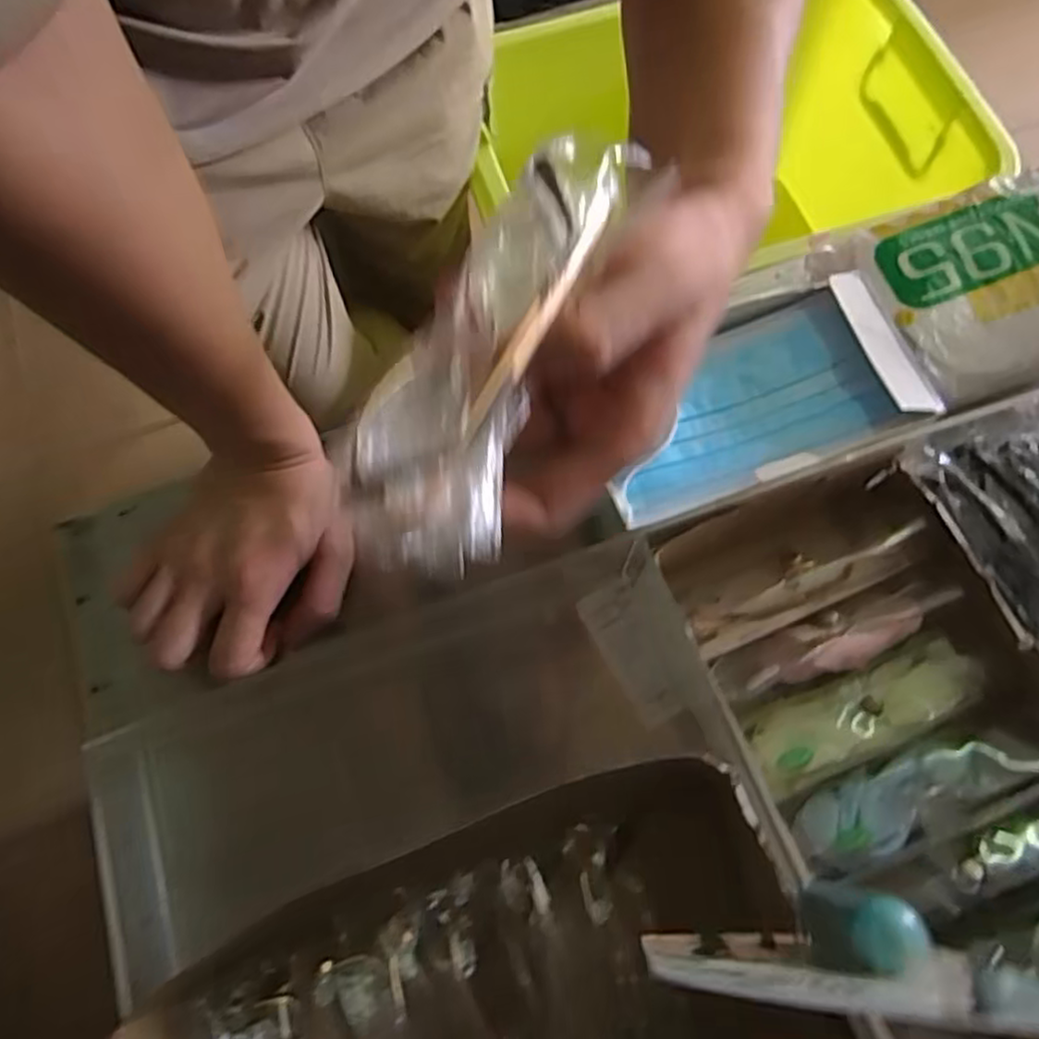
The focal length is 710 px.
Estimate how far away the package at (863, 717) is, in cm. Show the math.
Endpoints: (757, 761), (972, 658)
Real span ≈ 12.4 cm
Span in pixels = √((972 − 757)² + (761 − 658)²) = 238 px
Distance = focal length × real span ÷ span in pixels = 710 × 12.4 ÷ 238 = 37.0 cm
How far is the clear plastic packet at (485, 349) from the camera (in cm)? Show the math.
Endpoints: (565, 134), (394, 570)
Real span ≈ 13.9 cm
Span in pixels = √((565 − 394)² + (570 − 134)²) = 468 px
Distance = focal length × real span ÷ span in pixels = 710 × 13.9 ÷ 468 = 21.1 cm
